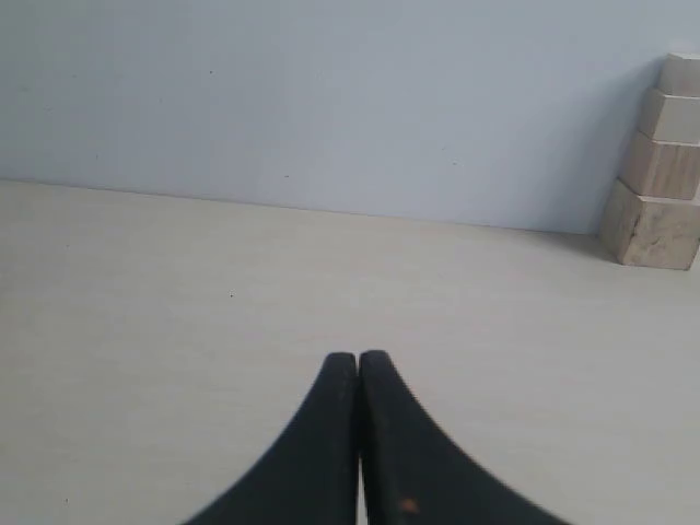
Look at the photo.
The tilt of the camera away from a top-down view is 61°.
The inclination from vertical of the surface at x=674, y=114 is 0°.
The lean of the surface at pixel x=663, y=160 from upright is 2°.
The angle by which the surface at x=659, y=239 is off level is 90°.
